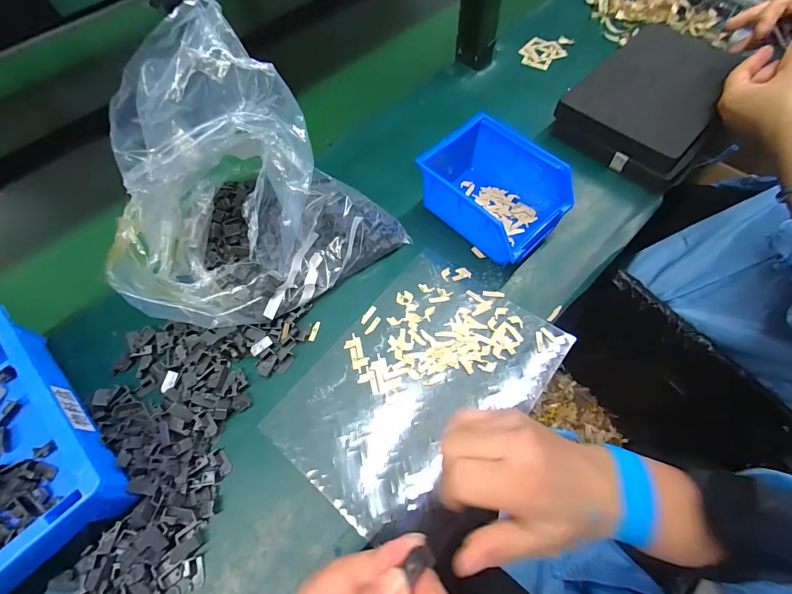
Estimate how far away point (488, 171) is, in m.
0.366
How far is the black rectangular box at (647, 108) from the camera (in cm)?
47.8
